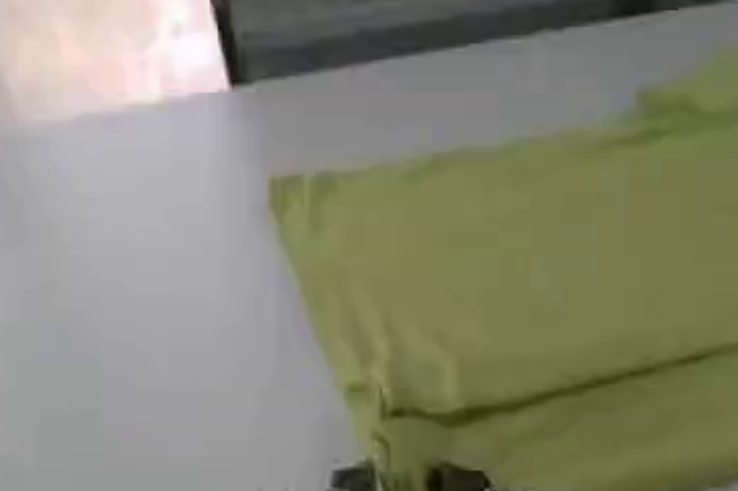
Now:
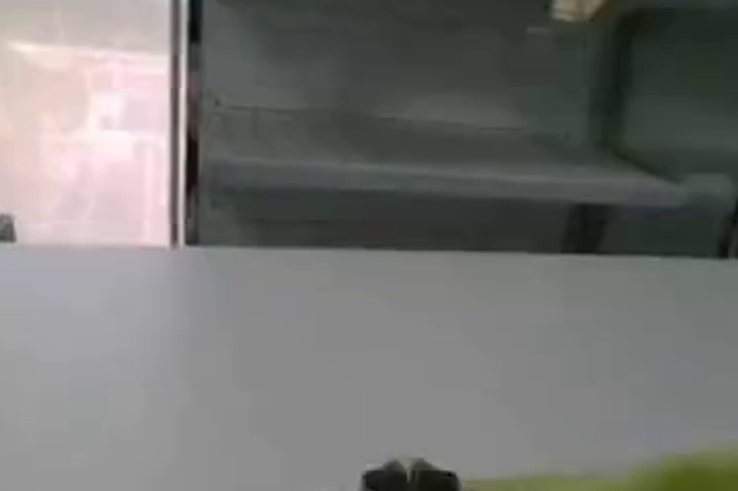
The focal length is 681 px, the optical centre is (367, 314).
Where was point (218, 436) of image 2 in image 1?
[230, 196]
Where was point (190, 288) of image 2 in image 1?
[215, 121]
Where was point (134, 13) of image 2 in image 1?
out of view
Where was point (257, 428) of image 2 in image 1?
[256, 188]
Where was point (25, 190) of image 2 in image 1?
[109, 101]
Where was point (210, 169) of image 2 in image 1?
[245, 38]
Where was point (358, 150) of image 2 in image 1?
out of view
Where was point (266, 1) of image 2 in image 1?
out of view
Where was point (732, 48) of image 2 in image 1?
out of view
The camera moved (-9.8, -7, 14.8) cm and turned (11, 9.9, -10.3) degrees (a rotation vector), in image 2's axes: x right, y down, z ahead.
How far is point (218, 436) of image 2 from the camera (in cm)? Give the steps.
Match in image 1: (230, 196)
Lens distortion: small
Corrected for the turn = (230, 196) rotated by (-11, -9.9, 10.3) degrees = (119, 291)
Parallax in y = 291 - 436 = -145 px
Pixels from centre = 291 - 314 = -23 px
Depth = (focal length * move down - pixels from centre * move ahead) / parallax = (681 * (-7) - (-23) * 14.8) / (-145) = (-4767 - (-340.4)) / (-145) = -4426.6 / (-145) = 30.5 cm
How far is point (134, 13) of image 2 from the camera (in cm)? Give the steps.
Match in image 1: out of view, so can't triangulate
Depth: about 137.6 cm
